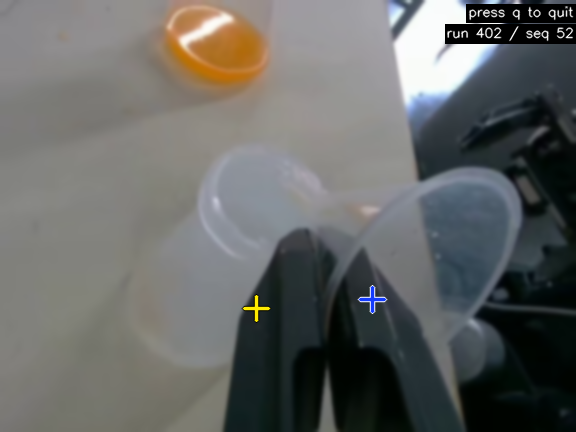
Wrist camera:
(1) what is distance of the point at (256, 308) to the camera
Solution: About 0.066 meters.
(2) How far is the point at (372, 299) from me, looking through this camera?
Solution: 0.065 meters, roughly.
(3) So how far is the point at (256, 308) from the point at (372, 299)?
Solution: It comes to 0.021 meters.
